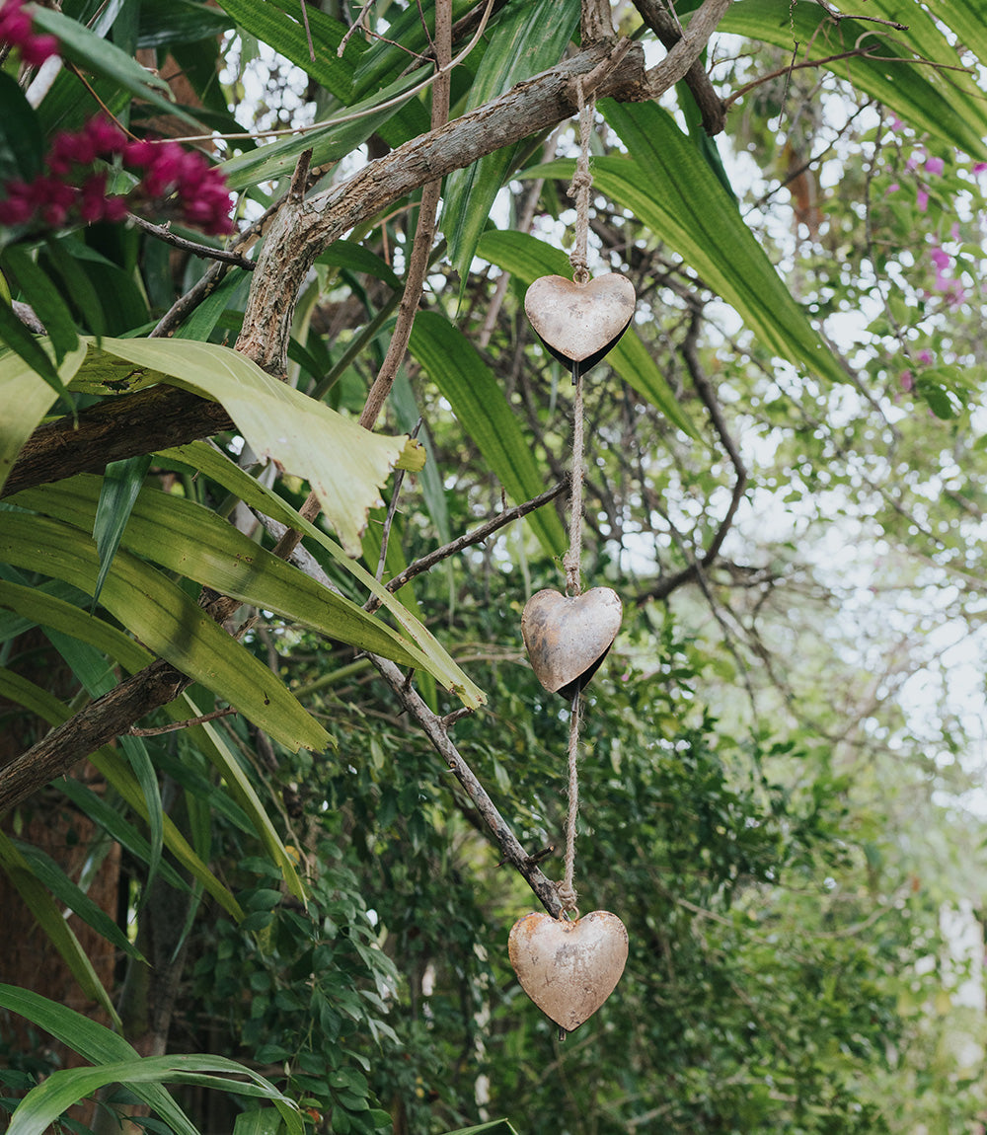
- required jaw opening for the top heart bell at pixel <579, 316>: 69mm.
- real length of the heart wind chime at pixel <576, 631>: 596mm.
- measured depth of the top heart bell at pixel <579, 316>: 996mm.
